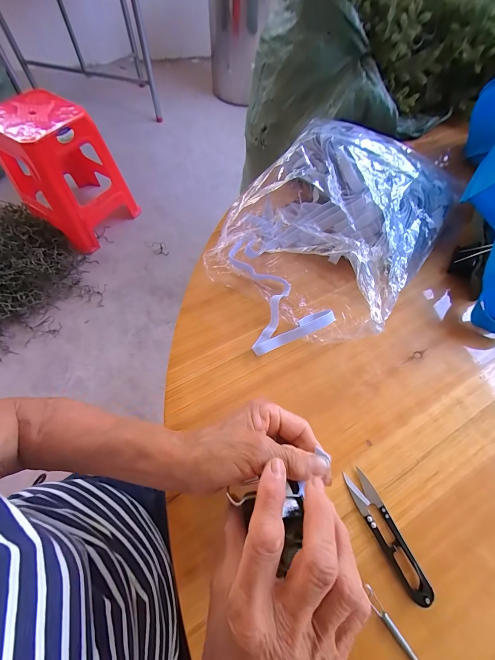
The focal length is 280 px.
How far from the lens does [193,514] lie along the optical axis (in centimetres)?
25.1

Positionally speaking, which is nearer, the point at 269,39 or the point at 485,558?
the point at 485,558

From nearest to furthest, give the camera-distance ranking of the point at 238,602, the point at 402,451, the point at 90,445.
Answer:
1. the point at 238,602
2. the point at 90,445
3. the point at 402,451

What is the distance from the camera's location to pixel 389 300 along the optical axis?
0.267 m

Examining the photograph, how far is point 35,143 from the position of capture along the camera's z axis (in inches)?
42.01

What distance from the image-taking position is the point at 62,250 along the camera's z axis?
1.299m

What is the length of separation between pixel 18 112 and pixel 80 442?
1547 mm

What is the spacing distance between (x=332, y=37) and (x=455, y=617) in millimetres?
776

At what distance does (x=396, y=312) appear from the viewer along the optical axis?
35.5cm

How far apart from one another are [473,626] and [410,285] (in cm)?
33.5

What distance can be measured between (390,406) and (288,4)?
70.1 centimetres

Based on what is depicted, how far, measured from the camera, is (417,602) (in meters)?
0.225

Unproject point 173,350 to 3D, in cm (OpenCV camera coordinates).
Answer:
(-8.3, 2.3, 31.8)

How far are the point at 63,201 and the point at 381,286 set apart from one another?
4.690ft

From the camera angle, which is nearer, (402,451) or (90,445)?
(90,445)

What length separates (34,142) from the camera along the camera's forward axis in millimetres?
1059

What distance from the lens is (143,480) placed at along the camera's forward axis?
0.711ft

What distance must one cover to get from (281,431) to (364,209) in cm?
28.9

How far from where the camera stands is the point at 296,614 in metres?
0.140

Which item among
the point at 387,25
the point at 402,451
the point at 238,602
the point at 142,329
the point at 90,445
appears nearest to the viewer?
the point at 238,602

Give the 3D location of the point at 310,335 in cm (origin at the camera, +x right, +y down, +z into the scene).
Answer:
(7.4, 0.7, 32.9)

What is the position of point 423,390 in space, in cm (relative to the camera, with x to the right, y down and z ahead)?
(19.4, 6.6, 31.1)

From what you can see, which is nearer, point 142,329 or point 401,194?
point 401,194
